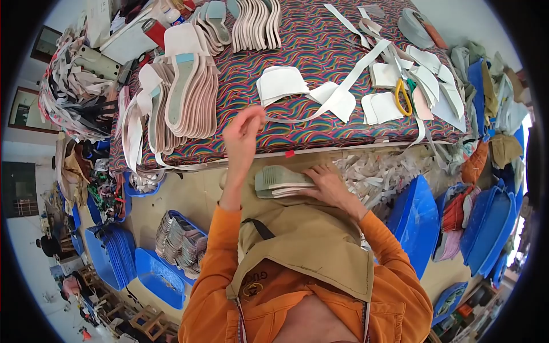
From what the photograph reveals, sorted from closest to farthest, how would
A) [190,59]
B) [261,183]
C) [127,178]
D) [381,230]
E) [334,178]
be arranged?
[190,59] < [381,230] < [334,178] < [261,183] < [127,178]

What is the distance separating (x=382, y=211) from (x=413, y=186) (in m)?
0.289

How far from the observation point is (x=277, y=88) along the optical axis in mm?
400

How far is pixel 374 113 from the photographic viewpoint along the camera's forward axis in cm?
37.6

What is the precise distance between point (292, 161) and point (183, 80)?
0.382m

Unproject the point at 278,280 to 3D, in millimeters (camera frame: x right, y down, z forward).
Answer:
(8, 156, 210)

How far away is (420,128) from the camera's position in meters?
0.360

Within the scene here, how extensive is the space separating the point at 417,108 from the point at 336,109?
0.873 feet

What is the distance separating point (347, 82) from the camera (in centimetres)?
39.1

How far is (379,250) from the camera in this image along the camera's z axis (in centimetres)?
34.8

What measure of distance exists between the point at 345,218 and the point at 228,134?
392 millimetres

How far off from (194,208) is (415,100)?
1.454 meters

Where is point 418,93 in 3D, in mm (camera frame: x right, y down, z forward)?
(422, -219, 341)

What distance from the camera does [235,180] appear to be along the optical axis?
1.066ft

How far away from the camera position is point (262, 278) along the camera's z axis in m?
0.228

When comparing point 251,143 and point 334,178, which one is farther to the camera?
point 334,178

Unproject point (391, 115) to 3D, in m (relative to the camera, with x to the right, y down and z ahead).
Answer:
(0.311, -0.141, 0.370)

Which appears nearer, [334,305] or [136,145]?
[334,305]

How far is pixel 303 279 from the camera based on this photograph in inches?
7.93

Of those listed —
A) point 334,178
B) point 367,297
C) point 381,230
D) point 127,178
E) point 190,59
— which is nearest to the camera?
point 367,297

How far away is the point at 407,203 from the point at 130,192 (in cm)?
202.4

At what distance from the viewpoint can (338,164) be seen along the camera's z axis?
105.6cm

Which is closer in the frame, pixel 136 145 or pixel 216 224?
pixel 216 224
